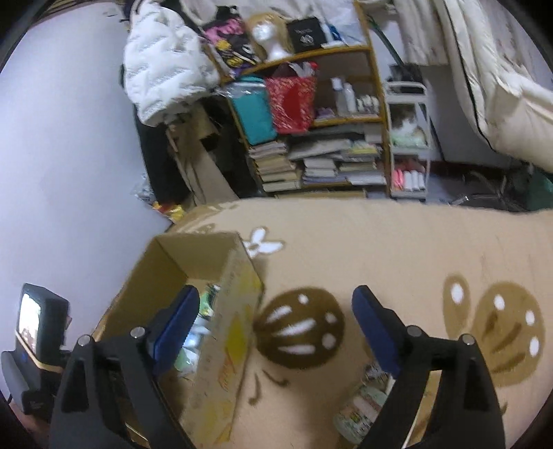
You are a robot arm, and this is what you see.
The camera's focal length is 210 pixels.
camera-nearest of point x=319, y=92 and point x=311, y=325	point x=311, y=325
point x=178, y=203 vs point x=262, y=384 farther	point x=178, y=203
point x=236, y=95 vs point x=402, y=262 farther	point x=236, y=95
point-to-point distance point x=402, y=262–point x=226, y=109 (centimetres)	115.1
